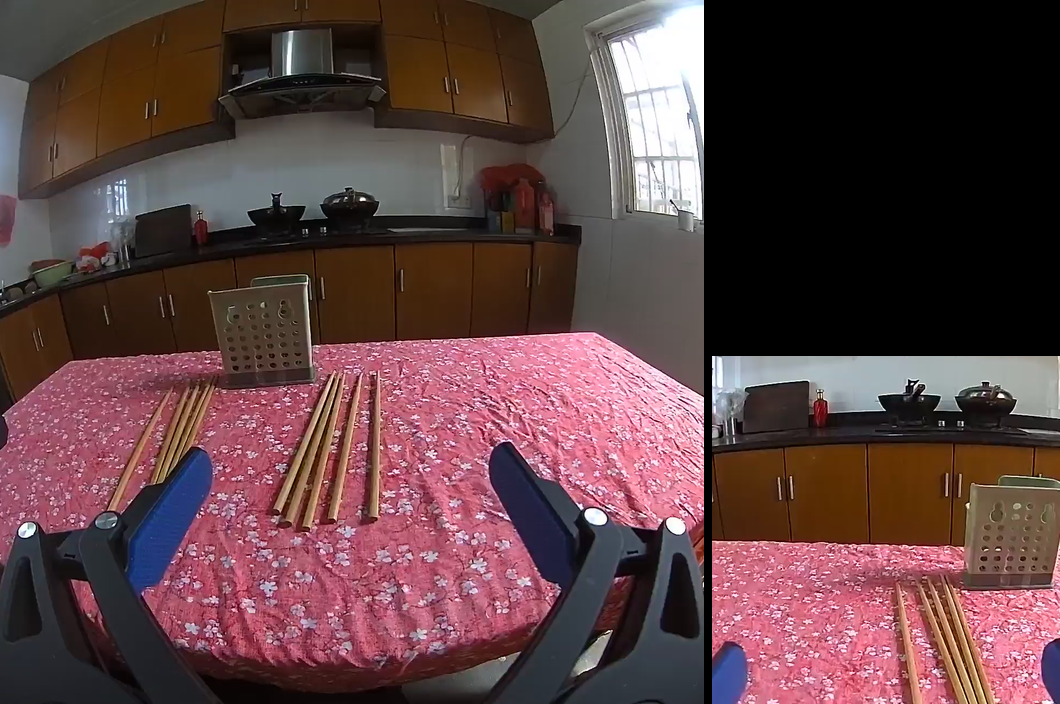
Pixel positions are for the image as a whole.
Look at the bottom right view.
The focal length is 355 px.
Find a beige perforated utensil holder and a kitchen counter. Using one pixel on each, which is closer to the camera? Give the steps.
Beige perforated utensil holder: pixel (1014, 534), depth ≈ 43.8 cm
Kitchen counter: pixel (841, 437), depth ≈ 149.9 cm
Compare the depths: 43.8 < 149.9
Closer to the camera: beige perforated utensil holder
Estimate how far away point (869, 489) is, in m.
1.575
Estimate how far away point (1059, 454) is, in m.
1.495
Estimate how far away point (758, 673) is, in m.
0.306
